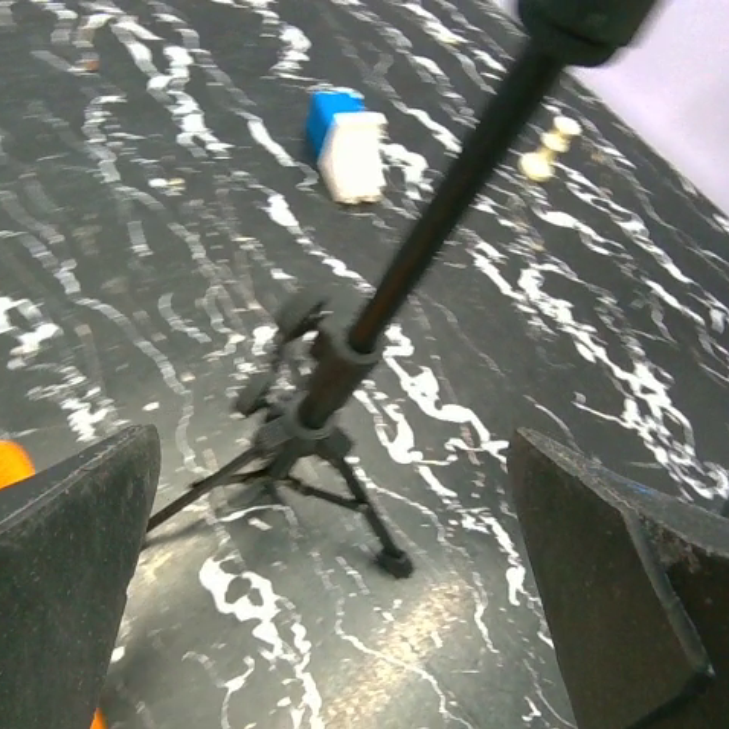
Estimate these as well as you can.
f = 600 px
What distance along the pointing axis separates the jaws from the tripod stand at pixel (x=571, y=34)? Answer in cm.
1.9 centimetres
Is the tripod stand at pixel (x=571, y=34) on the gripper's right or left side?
Right
